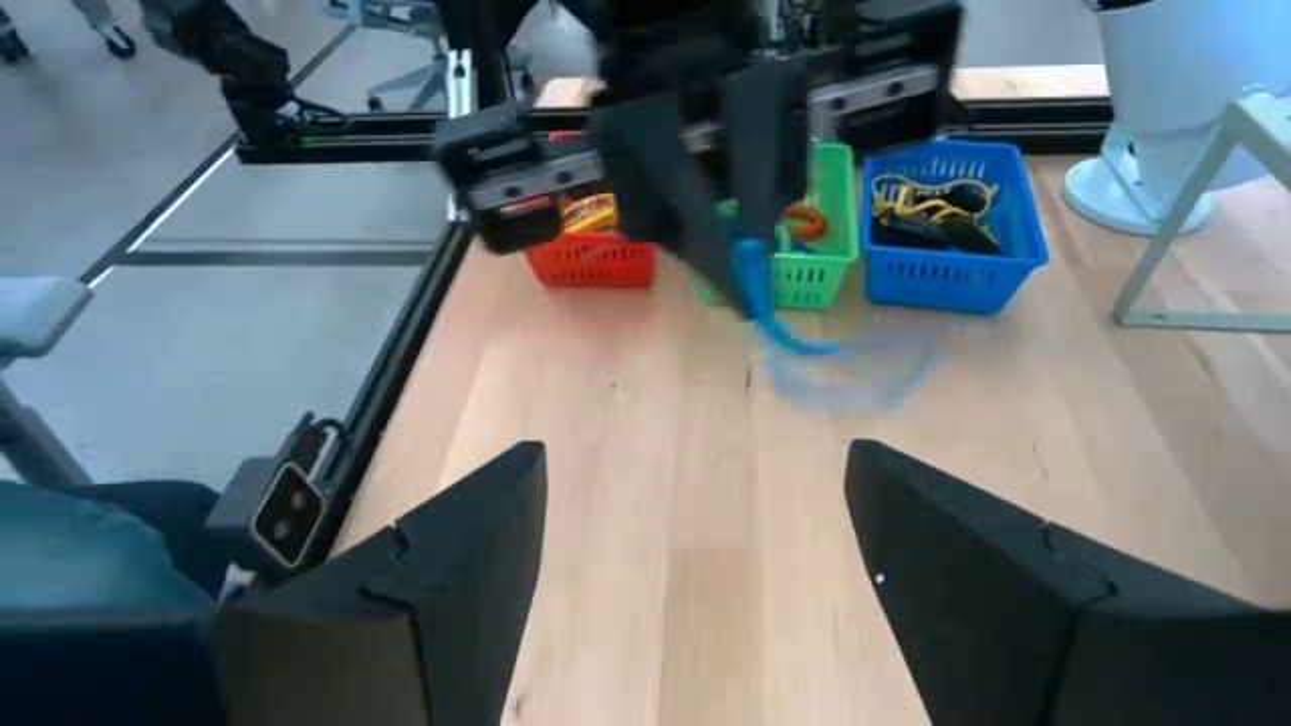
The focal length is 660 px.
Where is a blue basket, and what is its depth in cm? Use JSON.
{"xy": [924, 279], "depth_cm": 44.1}
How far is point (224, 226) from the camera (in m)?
2.122
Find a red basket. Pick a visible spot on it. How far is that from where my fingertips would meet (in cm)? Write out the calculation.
Where the fingertips would meet: pixel (706, 470), depth ≈ 10.9 cm
Red basket: pixel (585, 259), depth ≈ 48.6 cm
Forward = object depth - fingertip depth = 48.6 - 10.9 = 37.7 cm
Right of the fingertips ≈ -5.3 cm
Down from the fingertips ≈ -9.2 cm
Straight-line distance = √(forward² + right² + down²) = √(37.7² + (-5.3)² + (-9.2)²) = 39.2 cm
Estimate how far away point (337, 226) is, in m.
2.071
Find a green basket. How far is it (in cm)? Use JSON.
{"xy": [809, 273], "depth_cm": 44.1}
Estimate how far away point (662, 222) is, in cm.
22.7
